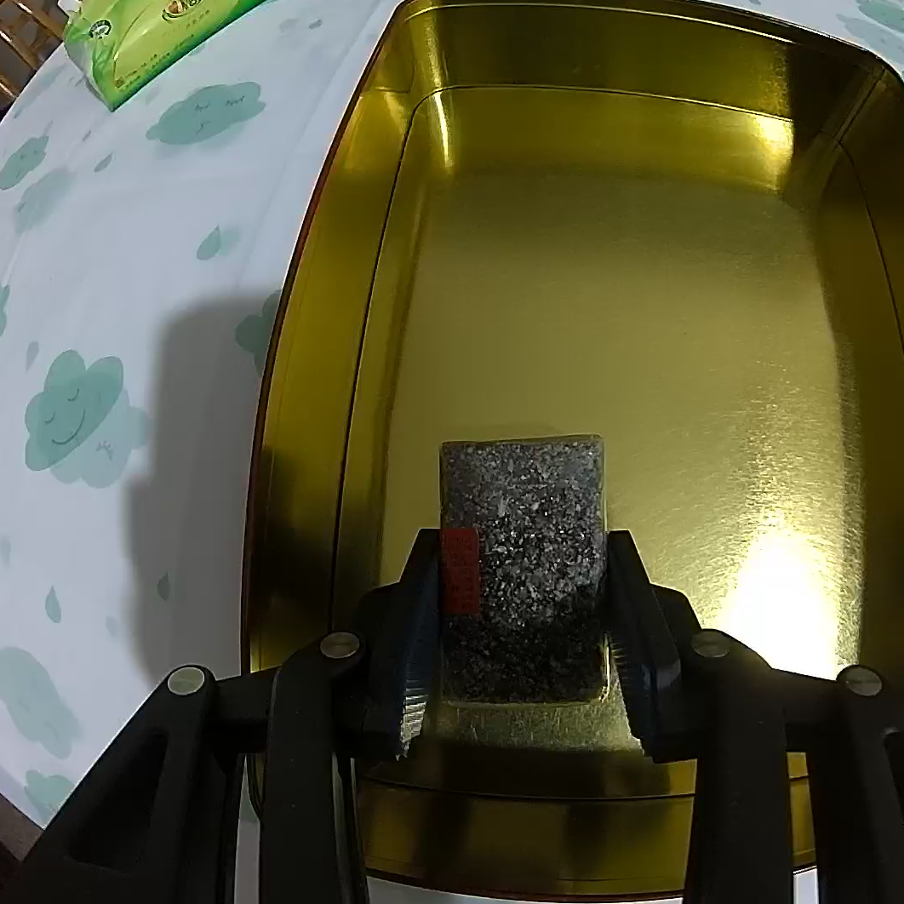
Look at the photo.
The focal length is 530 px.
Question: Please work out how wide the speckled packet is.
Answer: about 3.3 cm

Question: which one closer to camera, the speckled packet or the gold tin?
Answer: the speckled packet

